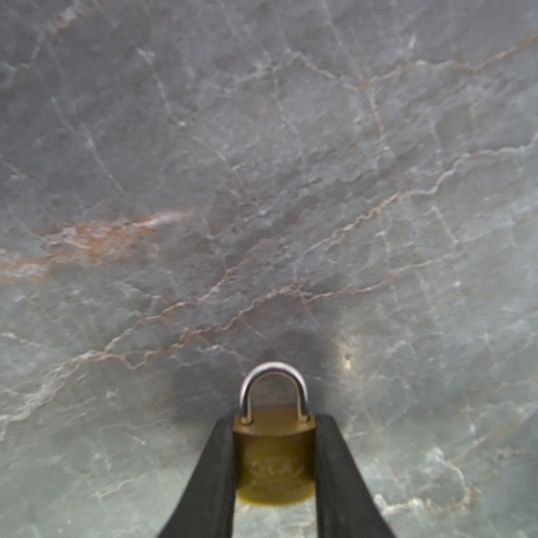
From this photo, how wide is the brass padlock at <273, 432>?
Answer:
About 0.9 in
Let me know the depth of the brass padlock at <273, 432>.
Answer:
About 3.4 in
